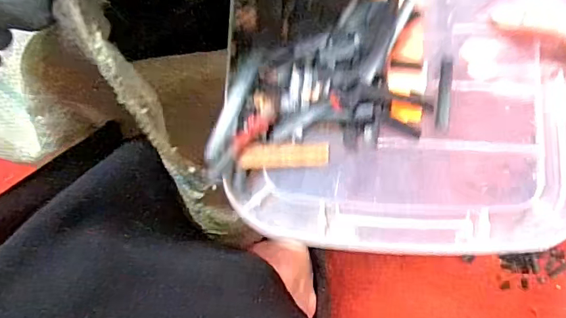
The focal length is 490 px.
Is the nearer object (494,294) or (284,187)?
(284,187)

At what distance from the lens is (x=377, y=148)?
322 mm

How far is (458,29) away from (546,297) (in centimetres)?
45.2

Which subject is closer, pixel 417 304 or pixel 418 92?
pixel 418 92

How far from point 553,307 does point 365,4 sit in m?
0.52

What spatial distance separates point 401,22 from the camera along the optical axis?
318 mm

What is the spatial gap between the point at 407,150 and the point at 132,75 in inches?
7.05

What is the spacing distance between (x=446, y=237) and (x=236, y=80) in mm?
169

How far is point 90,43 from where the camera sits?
23.1 cm

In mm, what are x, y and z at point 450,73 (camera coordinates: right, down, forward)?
(114, -58, 334)

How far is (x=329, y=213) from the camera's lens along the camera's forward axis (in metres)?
0.32

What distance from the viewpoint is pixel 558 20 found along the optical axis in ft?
1.07

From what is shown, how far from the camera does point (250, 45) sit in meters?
0.32

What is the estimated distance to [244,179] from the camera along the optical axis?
0.31 metres

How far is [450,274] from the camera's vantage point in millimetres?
644

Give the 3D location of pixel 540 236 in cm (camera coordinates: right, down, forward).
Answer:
(16.9, 5.1, 32.2)

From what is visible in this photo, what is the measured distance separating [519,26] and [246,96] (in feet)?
0.64

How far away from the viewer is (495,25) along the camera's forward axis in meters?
0.34

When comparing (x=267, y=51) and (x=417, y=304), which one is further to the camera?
(x=417, y=304)

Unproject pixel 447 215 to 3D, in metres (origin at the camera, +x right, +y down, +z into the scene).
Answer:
(0.108, 0.037, 0.323)

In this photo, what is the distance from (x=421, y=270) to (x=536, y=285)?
0.480 feet
